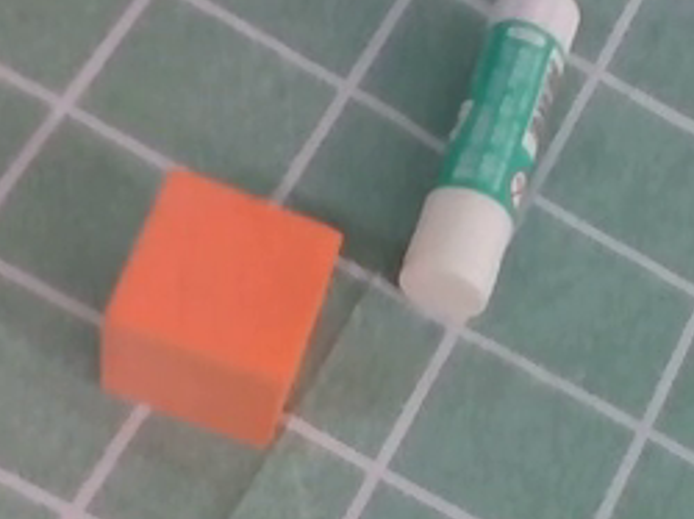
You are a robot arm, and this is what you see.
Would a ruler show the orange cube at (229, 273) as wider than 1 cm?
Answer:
Yes.
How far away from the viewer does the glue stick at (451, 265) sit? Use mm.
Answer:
Around 363 mm.
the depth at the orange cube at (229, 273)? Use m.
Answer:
Around 0.326 m.
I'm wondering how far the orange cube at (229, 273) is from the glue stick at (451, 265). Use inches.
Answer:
Around 2.2 in.
